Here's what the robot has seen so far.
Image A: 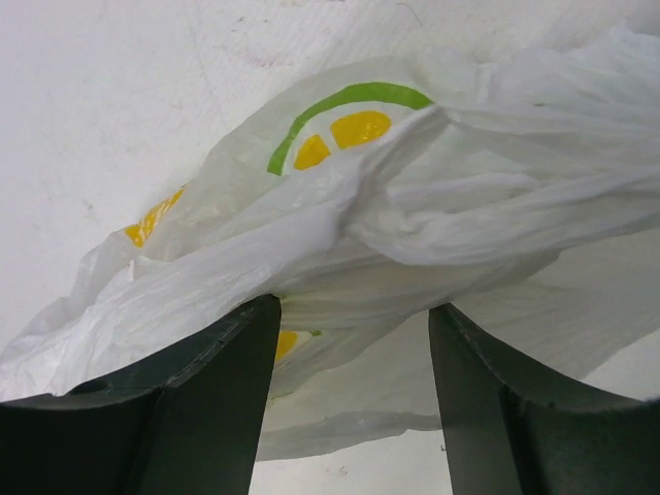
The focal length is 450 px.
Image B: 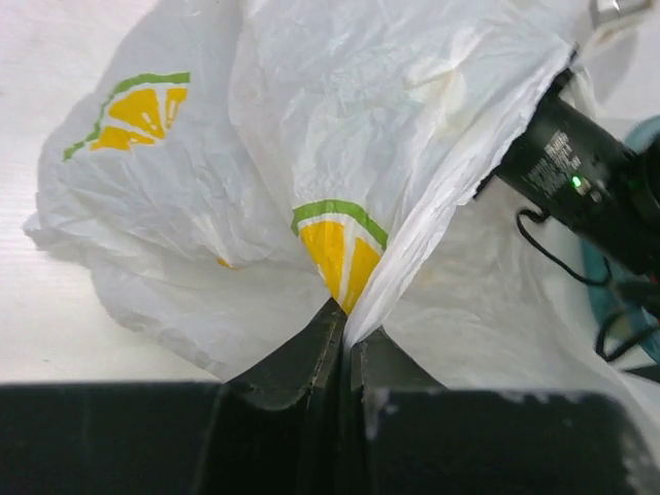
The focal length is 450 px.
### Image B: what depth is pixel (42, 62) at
Pixel (42, 62) sits about 308 mm away.

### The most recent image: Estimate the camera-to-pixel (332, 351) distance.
Estimated at 96 mm.

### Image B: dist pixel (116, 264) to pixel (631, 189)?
I get 301 mm.

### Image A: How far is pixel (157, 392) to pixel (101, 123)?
315 mm or so.

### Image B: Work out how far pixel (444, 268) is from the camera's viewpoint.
Estimated at 367 mm.

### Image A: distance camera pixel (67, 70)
The depth is 334 mm.

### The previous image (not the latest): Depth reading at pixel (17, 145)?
About 382 mm.

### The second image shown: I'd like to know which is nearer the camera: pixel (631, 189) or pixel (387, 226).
The closer one is pixel (387, 226).

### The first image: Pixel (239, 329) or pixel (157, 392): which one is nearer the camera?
The nearer one is pixel (157, 392).

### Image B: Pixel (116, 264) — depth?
Estimated at 292 mm.

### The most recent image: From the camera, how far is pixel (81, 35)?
It's roughly 317 mm from the lens.

